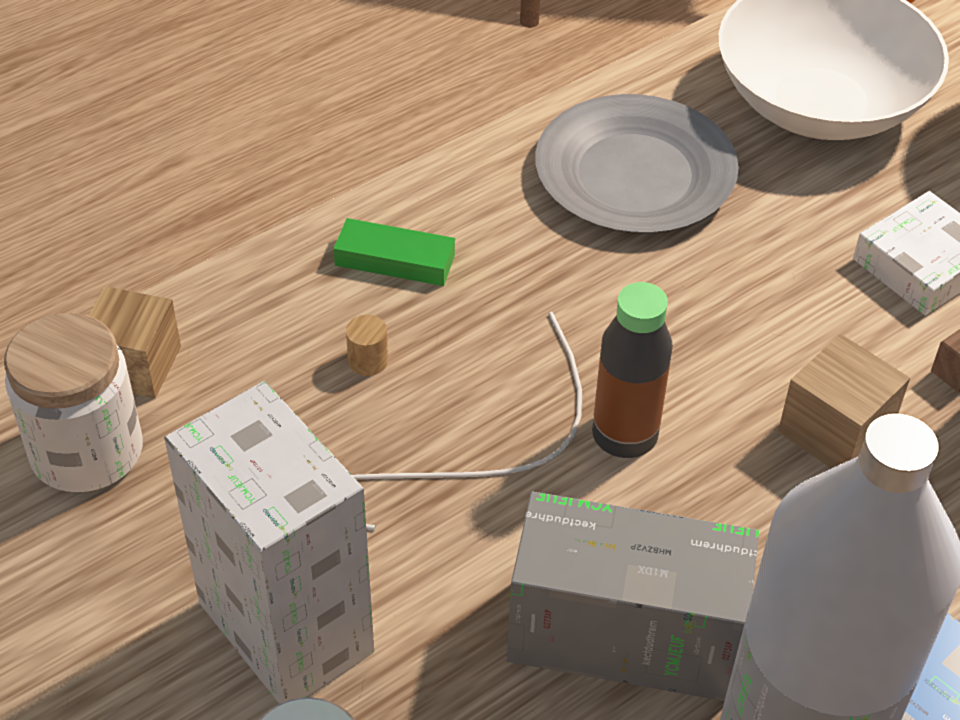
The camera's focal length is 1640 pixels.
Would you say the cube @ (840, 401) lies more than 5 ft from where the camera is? nope
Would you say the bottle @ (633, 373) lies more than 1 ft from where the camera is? yep
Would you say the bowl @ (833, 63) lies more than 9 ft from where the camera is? nope
